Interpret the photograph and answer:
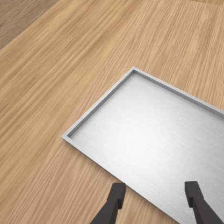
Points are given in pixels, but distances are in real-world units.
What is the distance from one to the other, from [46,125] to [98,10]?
272mm

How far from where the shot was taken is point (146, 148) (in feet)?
0.880

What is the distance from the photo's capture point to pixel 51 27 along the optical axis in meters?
0.453

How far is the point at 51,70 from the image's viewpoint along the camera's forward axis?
383mm

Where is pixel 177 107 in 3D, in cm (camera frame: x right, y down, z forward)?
(9.1, -0.7, 29.3)

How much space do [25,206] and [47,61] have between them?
0.761 feet

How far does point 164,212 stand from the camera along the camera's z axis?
22.1cm

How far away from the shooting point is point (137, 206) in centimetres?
23.5

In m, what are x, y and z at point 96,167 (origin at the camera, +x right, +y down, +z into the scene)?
(-0.017, 0.067, 0.271)

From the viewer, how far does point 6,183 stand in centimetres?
28.4

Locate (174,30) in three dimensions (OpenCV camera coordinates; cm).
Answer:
(11.5, -14.9, 39.0)

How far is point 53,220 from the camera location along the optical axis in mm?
248

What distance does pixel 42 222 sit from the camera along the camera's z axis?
24.9 centimetres

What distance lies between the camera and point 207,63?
1.088ft
